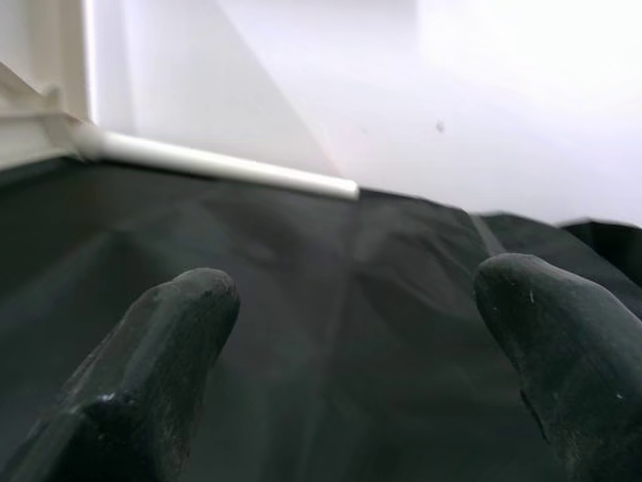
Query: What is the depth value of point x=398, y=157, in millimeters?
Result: About 571 millimeters
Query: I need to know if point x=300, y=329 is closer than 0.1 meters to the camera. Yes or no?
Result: No
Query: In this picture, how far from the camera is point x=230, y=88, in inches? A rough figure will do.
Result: About 23 inches
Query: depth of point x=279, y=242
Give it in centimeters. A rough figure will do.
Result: About 36 centimeters
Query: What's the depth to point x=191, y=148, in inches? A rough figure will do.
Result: About 24 inches
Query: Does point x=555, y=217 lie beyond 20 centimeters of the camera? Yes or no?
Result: Yes
